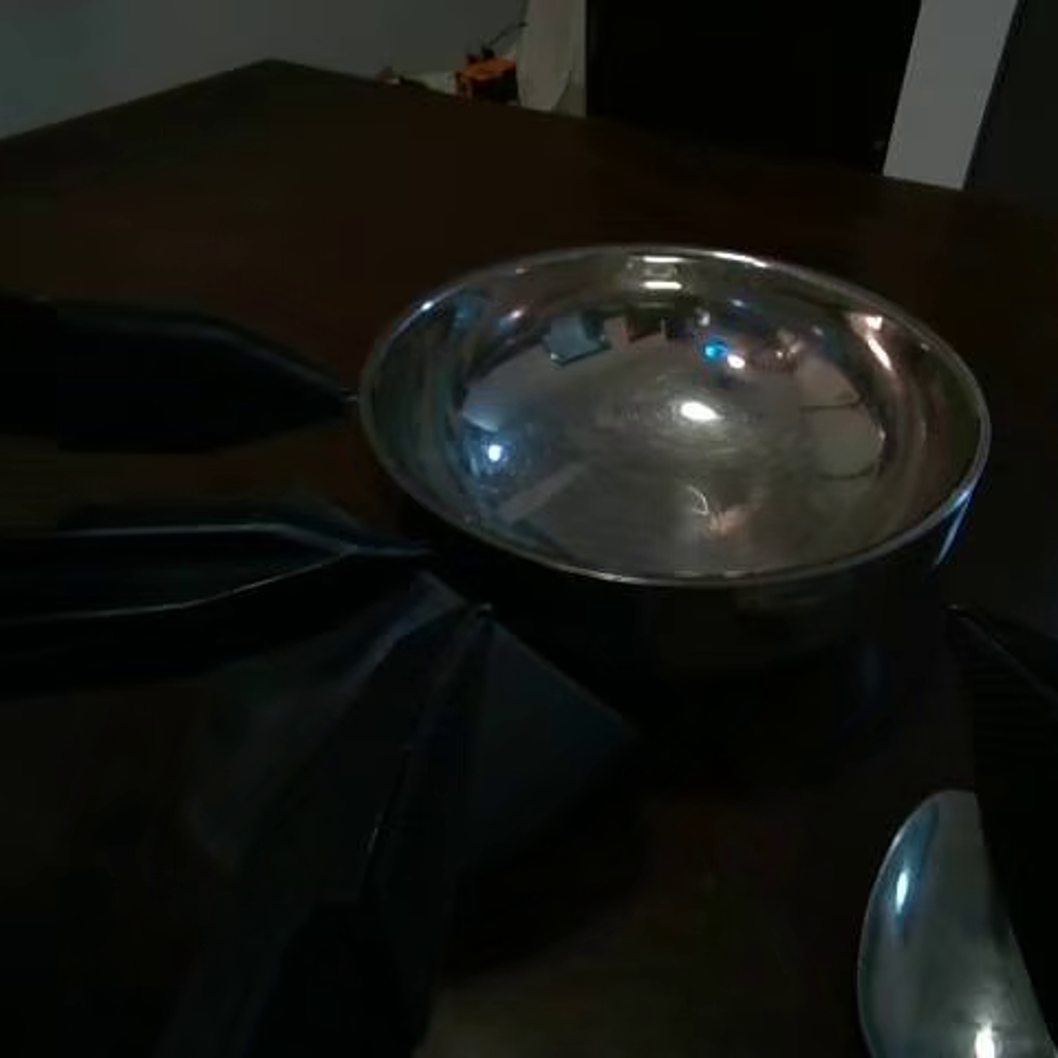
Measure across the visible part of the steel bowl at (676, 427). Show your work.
Physical size ≈ 15.1 cm
Endpoints: (378, 348), (964, 503)
Apparent size = √((964 - 378)² + (503 - 348)²) = 606 px
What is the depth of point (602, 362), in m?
0.269
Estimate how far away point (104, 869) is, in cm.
18.0
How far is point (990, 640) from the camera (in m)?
0.095
